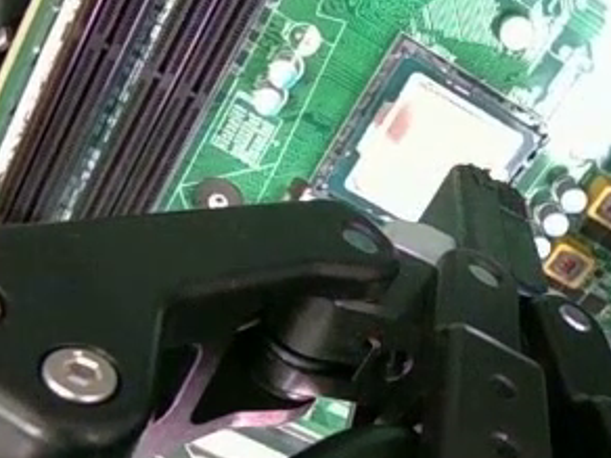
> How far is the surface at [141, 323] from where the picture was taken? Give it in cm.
8.2
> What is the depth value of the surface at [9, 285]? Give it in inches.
3.2
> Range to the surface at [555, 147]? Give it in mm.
195
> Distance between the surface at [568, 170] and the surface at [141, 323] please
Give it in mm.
142
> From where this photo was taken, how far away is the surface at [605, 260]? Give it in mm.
206
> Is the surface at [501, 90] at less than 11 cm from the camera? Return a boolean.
false
